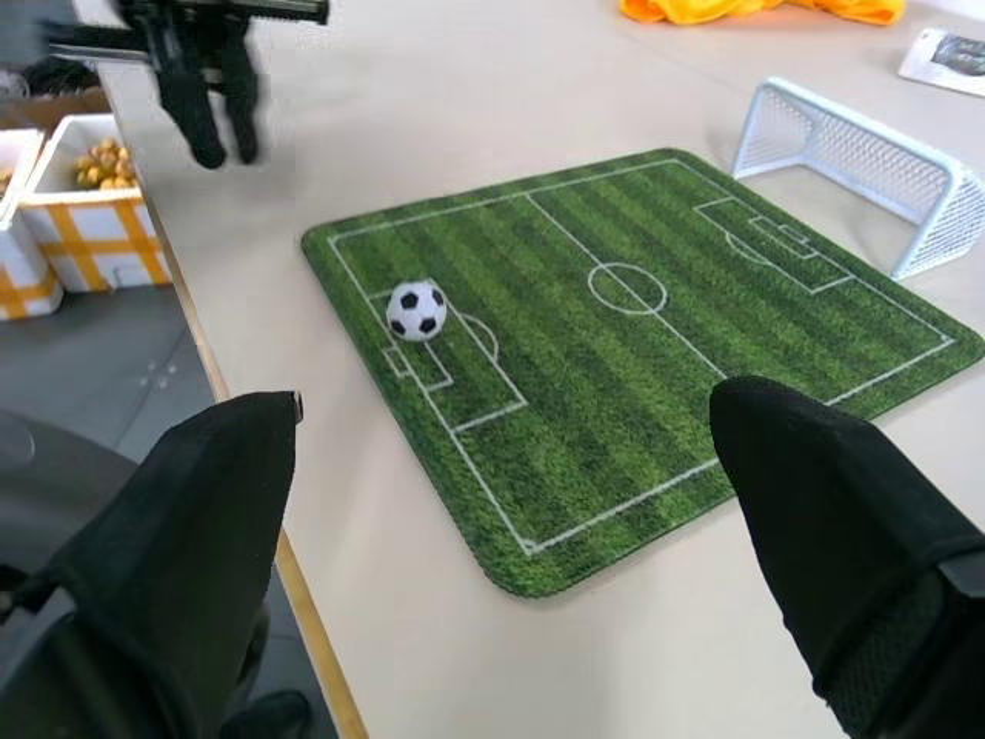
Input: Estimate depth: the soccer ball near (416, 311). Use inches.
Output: 9.1
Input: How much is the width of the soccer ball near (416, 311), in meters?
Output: 0.022
